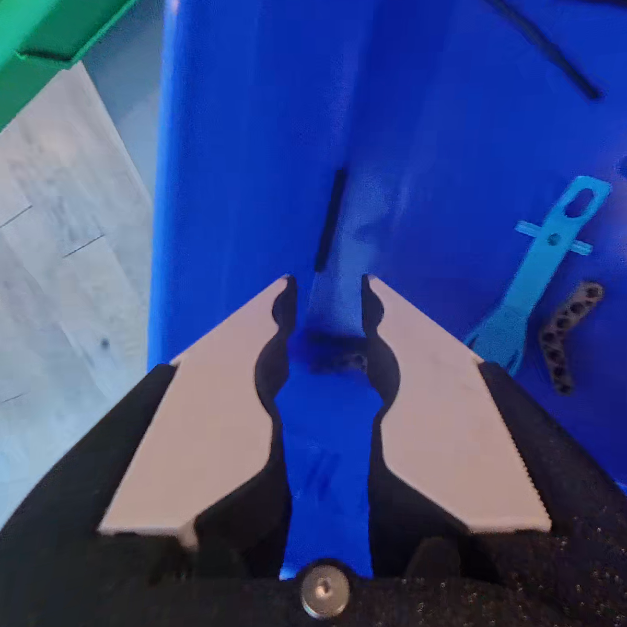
- What's the depth of the point at <290, 403> in this frame?
- The point at <290, 403> sits about 7.7 inches away.
- I'm checking: the point at <77, 226> further than 60 inches from the camera?
- No.
- How far does the point at <433, 351> lie from the point of view of this shot?
- About 3.9 inches from the camera.
- Would the point at <580, 183> be farther from the viewpoint than the point at <230, 426>?
- Yes.
- What's the z-distance of the point at <14, 130> from the camera?
- The point at <14, 130> sits about 44.1 inches away.
- Please determine how far apart the point at <433, 351> and the point at <77, 226> are.
- About 49.7 inches.
- How much distance separates the camera from the point at <457, 281>?
- Roughly 7.2 inches from the viewpoint.
